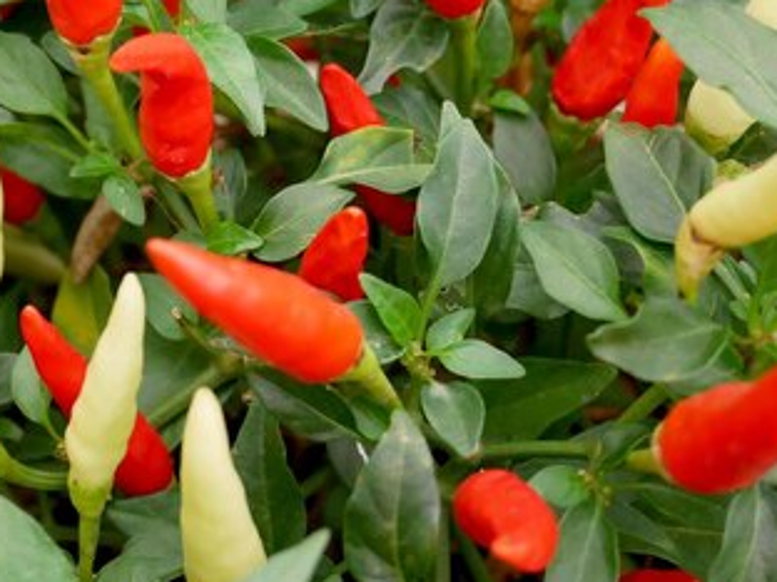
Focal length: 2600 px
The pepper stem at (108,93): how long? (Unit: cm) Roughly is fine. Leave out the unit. 2
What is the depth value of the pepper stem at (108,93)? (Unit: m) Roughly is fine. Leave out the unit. 0.47
